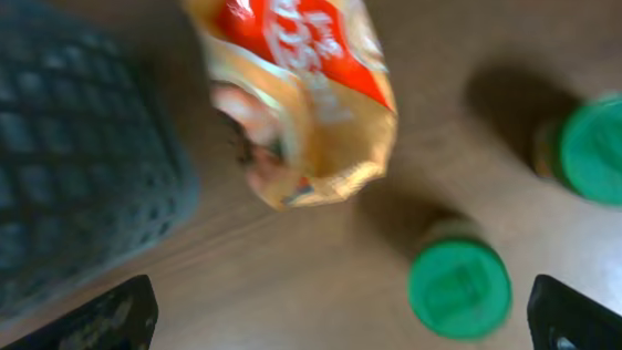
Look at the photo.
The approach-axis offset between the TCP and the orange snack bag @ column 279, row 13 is 16.1 centimeters.
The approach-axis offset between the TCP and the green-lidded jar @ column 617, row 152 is 11.6 centimeters.
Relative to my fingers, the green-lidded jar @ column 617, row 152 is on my right.
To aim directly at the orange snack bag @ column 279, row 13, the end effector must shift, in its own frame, up.
